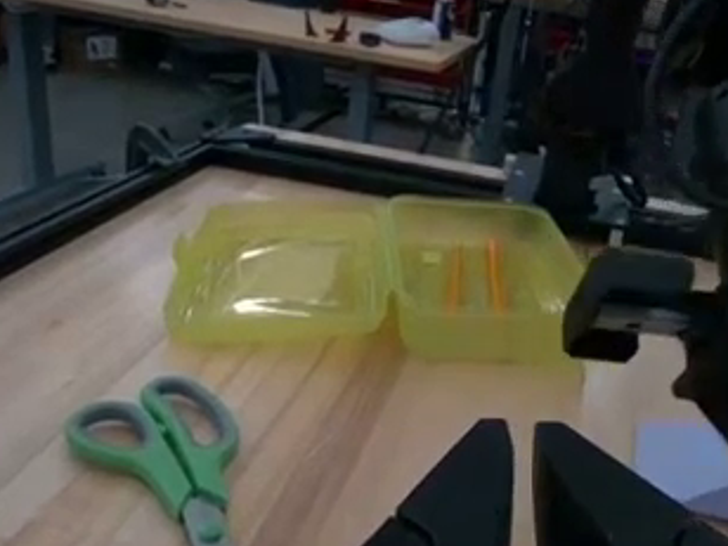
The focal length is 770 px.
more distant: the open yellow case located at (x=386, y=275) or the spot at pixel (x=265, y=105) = spot at pixel (x=265, y=105)
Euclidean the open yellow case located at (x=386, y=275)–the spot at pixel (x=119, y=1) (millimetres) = 2155
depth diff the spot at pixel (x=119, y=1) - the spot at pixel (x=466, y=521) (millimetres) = 2343
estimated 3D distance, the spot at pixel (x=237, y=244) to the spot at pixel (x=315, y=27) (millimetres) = 1861
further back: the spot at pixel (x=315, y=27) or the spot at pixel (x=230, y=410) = spot at pixel (x=315, y=27)
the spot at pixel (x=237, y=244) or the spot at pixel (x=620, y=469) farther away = spot at pixel (x=237, y=244)
